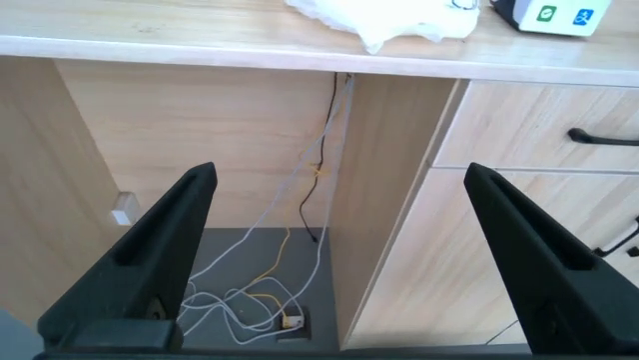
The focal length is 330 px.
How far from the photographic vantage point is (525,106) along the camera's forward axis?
37.5 centimetres

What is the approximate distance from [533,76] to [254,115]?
2.474 ft

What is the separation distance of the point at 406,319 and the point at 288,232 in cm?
60.9

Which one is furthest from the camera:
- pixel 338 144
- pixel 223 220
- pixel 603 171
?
pixel 223 220

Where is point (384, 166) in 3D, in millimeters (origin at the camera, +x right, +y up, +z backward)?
(131, 36, -655)

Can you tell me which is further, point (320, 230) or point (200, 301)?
point (320, 230)

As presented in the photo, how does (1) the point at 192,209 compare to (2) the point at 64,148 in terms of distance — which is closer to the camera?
(1) the point at 192,209

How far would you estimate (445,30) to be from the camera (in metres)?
0.34

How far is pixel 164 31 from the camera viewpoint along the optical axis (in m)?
0.33

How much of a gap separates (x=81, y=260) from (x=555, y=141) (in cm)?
112.3

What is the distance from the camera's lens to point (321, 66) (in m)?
0.32

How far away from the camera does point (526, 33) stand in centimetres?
41.8

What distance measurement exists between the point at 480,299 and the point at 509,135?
1.743ft

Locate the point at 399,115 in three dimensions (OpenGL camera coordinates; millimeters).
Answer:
(141, 120, -578)

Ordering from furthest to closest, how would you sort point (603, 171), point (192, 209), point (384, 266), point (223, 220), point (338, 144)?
point (223, 220) > point (338, 144) > point (384, 266) > point (603, 171) > point (192, 209)

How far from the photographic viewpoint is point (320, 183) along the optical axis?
1182 millimetres

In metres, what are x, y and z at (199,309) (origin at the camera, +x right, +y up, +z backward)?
(-0.405, -0.424, -1.129)

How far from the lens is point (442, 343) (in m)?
1.04

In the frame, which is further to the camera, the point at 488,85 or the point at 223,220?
the point at 223,220

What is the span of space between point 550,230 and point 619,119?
1.423 ft

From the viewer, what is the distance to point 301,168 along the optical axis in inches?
44.50

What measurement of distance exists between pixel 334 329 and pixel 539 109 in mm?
964

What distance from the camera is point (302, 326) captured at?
1118 millimetres
